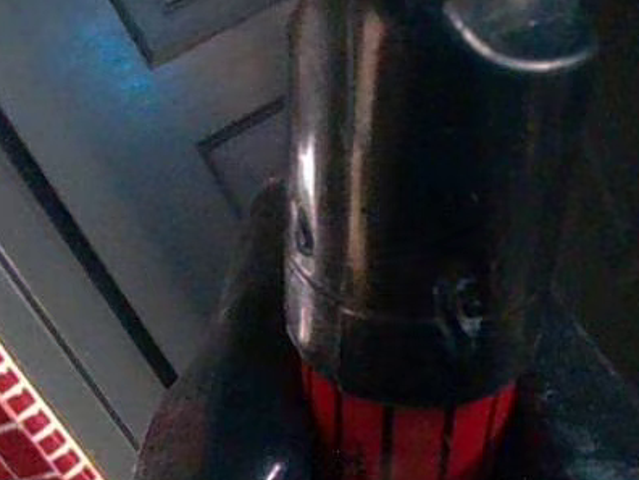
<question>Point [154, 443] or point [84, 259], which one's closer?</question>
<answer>point [154, 443]</answer>
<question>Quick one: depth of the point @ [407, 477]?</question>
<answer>2.4 inches</answer>
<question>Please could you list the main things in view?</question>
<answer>Dark cylinder, red striped section, grey panelled surface, red brick-like pattern</answer>
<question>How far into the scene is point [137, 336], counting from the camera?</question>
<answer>23.7 inches</answer>
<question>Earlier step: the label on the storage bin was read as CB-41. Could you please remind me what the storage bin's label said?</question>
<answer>The storage bin's label said CB-41.</answer>
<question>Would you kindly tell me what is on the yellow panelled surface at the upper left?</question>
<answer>The panelled surface is grey rather than yellow, and it has a bluish glow on it.</answer>
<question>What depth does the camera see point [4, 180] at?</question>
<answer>21.2 inches</answer>
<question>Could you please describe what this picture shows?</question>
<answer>A shiny dark cylinder with a red, black-striped section beneath it fills the foreground, with a grey panelled surface like a door behind it and a red brick-like pattern with pale lines in the lower left corner.</answer>
